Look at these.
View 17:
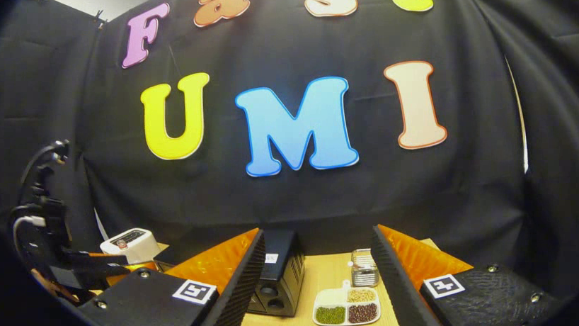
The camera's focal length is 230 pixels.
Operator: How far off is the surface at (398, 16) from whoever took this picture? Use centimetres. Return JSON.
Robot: {"value_cm": 52.2}
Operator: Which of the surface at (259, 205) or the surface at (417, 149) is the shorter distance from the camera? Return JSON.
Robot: {"value": "surface at (417, 149)"}
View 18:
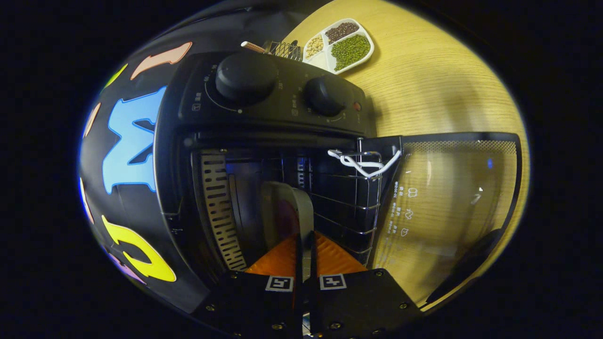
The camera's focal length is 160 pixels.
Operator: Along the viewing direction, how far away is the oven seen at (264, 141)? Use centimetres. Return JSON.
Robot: {"value_cm": 8.9}
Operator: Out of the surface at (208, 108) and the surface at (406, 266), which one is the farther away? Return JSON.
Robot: {"value": "surface at (406, 266)"}
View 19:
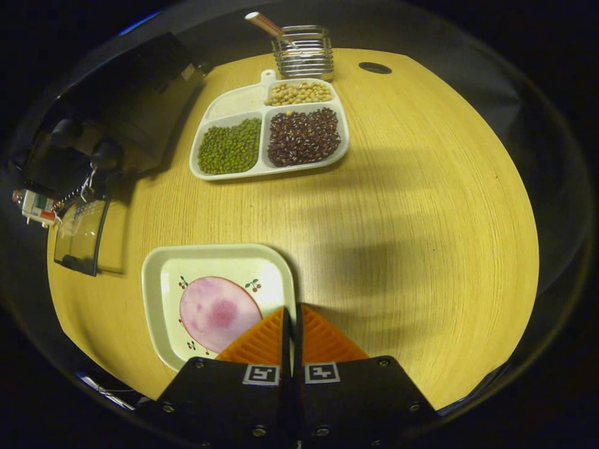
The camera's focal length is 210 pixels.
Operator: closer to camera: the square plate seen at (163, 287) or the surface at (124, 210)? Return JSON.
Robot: {"value": "square plate seen at (163, 287)"}
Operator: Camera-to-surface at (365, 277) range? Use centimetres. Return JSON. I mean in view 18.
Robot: {"value_cm": 5.5}
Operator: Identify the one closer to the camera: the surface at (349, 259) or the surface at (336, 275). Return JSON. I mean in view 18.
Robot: {"value": "surface at (336, 275)"}
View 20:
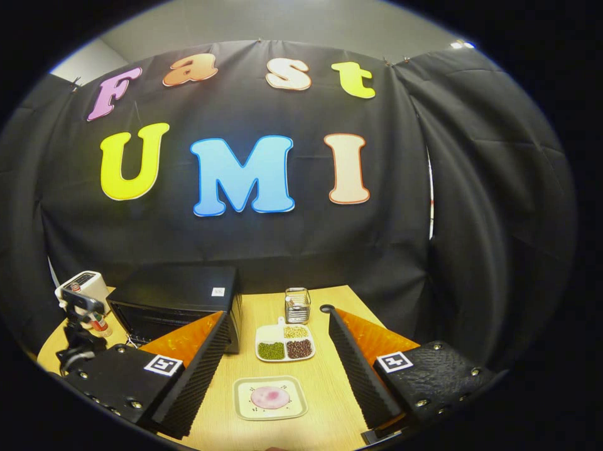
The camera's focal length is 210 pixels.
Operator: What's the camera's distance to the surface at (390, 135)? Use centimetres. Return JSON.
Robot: {"value_cm": 70.6}
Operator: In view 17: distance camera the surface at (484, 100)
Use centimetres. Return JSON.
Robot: {"value_cm": 51.6}
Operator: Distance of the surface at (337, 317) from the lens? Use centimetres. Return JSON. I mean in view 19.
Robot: {"value_cm": 12.8}
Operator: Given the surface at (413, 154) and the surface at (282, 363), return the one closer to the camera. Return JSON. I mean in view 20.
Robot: {"value": "surface at (282, 363)"}
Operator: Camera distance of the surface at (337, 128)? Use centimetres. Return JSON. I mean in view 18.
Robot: {"value_cm": 11.3}
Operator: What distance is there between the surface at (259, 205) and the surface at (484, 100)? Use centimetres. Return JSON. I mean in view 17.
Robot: {"value_cm": 85.8}
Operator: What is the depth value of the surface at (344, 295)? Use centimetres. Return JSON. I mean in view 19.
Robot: {"value_cm": 13.1}
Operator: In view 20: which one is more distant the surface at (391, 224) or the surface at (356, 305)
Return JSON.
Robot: {"value": "surface at (391, 224)"}
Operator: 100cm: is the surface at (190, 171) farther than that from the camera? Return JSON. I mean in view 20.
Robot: {"value": false}
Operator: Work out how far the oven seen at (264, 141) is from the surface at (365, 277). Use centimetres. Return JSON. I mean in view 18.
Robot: {"value_cm": 10.7}
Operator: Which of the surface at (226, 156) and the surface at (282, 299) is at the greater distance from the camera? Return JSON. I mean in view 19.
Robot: {"value": "surface at (226, 156)"}
